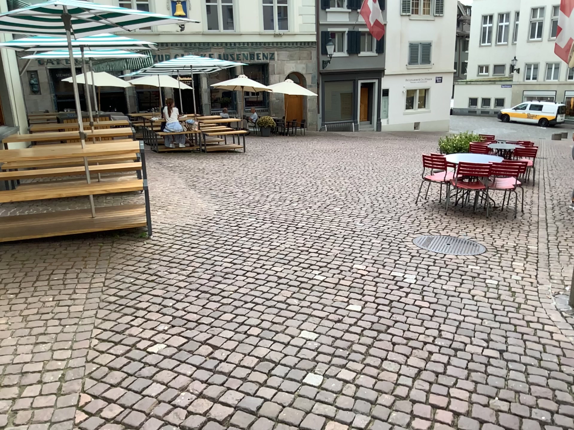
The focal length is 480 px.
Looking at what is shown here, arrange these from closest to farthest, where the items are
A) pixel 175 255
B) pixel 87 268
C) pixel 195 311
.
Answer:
pixel 195 311 < pixel 87 268 < pixel 175 255

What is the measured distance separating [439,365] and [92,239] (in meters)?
3.56

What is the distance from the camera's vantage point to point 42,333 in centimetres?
296

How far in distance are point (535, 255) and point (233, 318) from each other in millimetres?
3227

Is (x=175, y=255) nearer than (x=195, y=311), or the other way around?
(x=195, y=311)

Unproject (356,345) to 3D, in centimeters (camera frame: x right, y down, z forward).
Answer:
(44, 78, 284)

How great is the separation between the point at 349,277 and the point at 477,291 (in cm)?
101

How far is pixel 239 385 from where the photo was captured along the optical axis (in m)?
2.43

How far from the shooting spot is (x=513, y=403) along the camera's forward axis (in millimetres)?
2324

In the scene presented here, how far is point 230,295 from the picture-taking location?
11.5 ft

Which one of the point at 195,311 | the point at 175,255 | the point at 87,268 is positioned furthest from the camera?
the point at 175,255

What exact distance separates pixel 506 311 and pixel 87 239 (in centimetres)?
386

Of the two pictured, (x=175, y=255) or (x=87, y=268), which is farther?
(x=175, y=255)

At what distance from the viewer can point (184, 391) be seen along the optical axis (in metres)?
2.37

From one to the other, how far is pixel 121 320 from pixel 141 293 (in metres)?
0.43

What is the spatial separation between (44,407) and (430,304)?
2.53 meters

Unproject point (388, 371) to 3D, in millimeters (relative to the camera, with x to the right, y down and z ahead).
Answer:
(572, 848, 2572)

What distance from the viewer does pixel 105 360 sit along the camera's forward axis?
265 centimetres

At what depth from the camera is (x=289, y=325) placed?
3.08 meters

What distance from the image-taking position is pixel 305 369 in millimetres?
2570

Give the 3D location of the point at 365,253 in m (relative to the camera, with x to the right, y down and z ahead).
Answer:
(0.80, 0.37, 4.58)

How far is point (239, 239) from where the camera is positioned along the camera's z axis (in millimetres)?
4758
